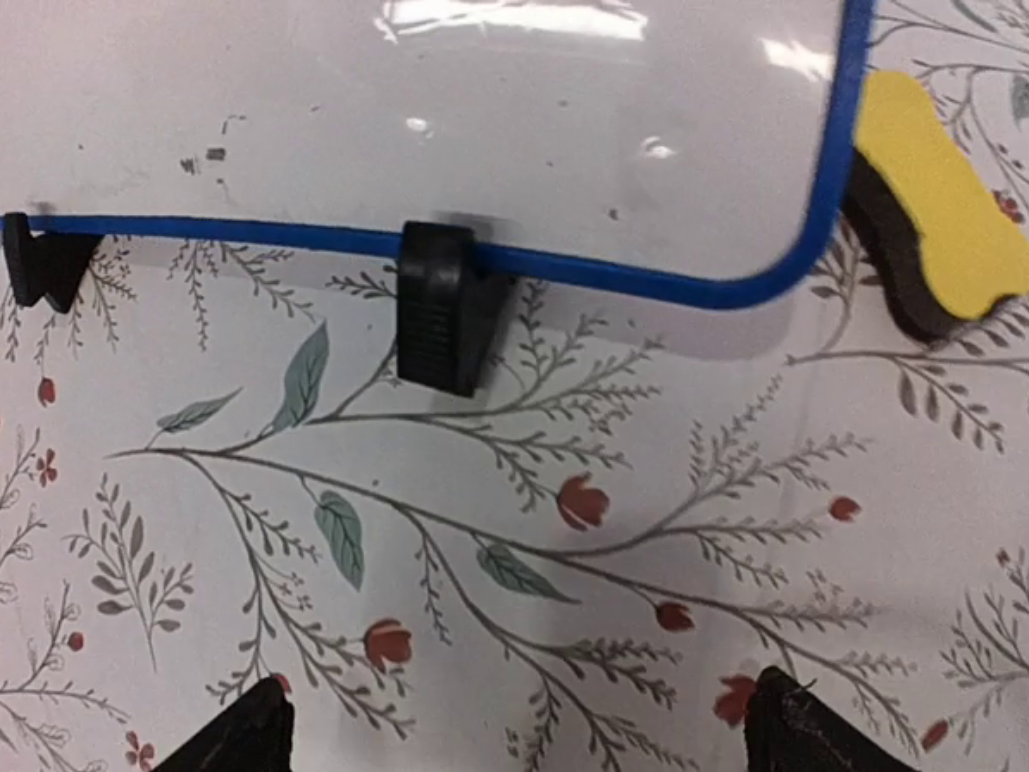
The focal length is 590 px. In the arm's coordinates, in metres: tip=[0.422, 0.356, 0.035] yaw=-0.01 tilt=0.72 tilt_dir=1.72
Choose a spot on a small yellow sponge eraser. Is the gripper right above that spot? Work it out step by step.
Small yellow sponge eraser: at (978, 257)
Where the gripper would land: (534, 687)
Offset right in the picture ≈ 0.107 m
Offset up in the picture ≈ 0.083 m
Picture right, in the arm's axes = (cos(yaw), sin(yaw)) = (cos(-0.01), sin(-0.01)) = (1.000, -0.010)
Picture up, in the arm's axes = (-sin(yaw), cos(yaw)) = (0.010, 1.000)
Move = offset right · picture right + offset up · picture up = 0.107 · (1.000, -0.010) + 0.083 · (0.010, 1.000) = (0.108, 0.082) m
New position = tip + move = (0.422, 0.356) + (0.108, 0.082) = (0.530, 0.438) m
Distance to move = √(0.108² + 0.082²) = 0.136 m
Lined up (within 0.02 m)? 0.136 ≥ 0.02, so no
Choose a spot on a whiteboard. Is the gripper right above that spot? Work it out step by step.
Whiteboard: at (621, 133)
Where the gripper would land: (534, 687)
Offset right in the picture ≈ 0.024 m
Offset up in the picture ≈ 0.094 m
Picture right, in the arm's axes = (cos(yaw), sin(yaw)) = (cos(-0.01), sin(-0.01)) = (1.000, -0.010)
Picture up, in the arm's axes = (-sin(yaw), cos(yaw)) = (0.010, 1.000)
Move = offset right · picture right + offset up · picture up = 0.024 · (1.000, -0.010) + 0.094 · (0.010, 1.000) = (0.025, 0.094) m
New position = tip + move = (0.422, 0.356) + (0.025, 0.094) = (0.447, 0.450) m
Distance to move = √(0.025² + 0.094²) = 0.097 m
Lined up (within 0.02 m)? 0.097 ≥ 0.02, so no
